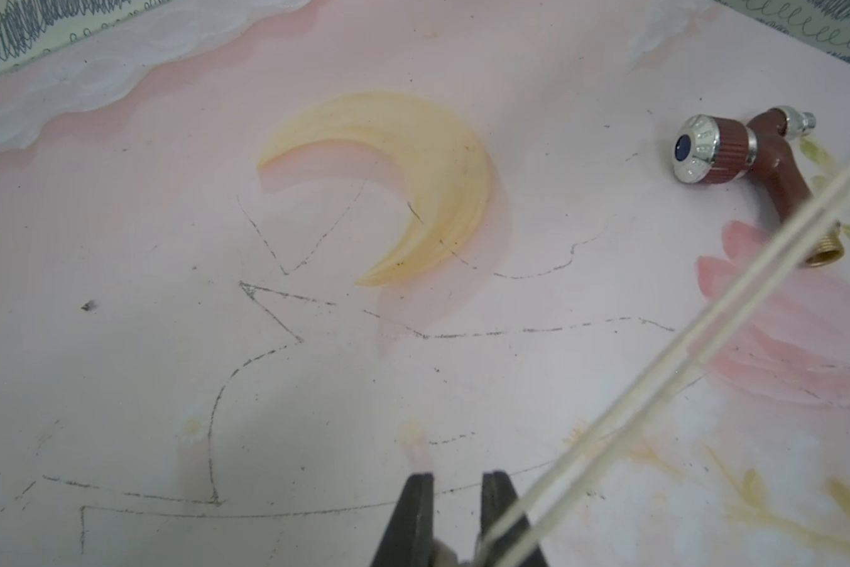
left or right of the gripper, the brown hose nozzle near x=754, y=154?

Right.

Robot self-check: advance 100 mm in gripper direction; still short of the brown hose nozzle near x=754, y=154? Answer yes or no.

Yes.

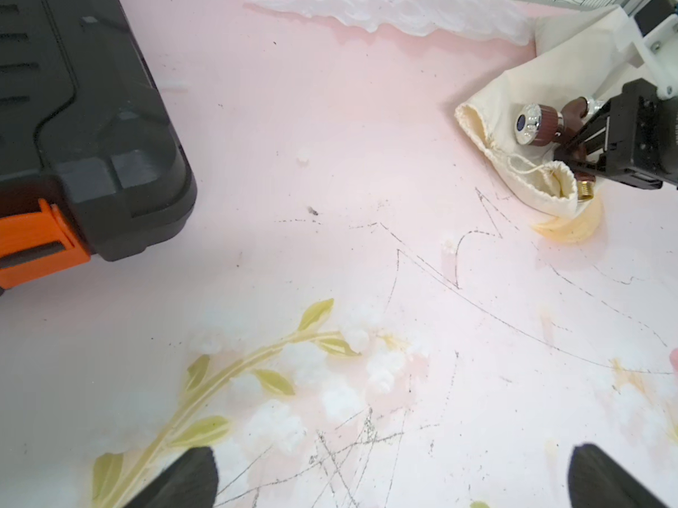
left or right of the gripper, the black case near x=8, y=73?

Left.

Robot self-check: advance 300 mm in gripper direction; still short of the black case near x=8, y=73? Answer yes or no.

No.

